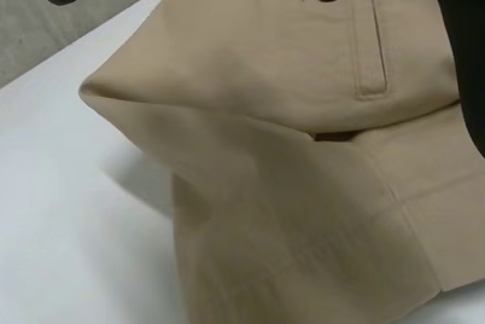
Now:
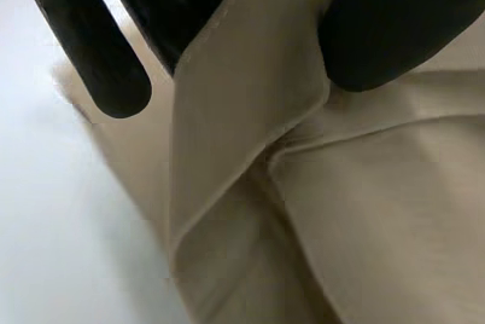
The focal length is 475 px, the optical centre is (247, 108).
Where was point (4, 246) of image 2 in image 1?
out of view
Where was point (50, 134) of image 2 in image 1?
out of view
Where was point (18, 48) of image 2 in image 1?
out of view
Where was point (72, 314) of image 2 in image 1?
out of view
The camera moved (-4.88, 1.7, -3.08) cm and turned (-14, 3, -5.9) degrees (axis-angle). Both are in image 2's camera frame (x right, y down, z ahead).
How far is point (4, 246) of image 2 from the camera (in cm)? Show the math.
In image 1: out of view, so can't triangulate
Depth ≈ 24.2 cm
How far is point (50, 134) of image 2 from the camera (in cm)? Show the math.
In image 1: out of view, so can't triangulate
Depth ≈ 28.8 cm
